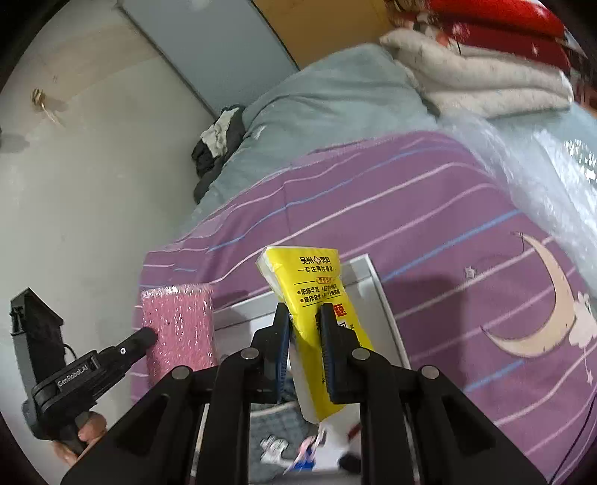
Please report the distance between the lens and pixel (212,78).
roughly 69.4 cm
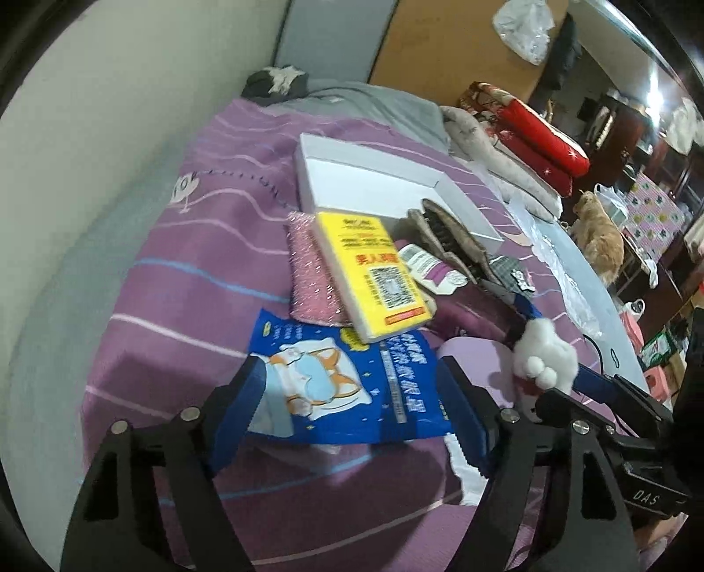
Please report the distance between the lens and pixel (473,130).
roughly 71.0 cm
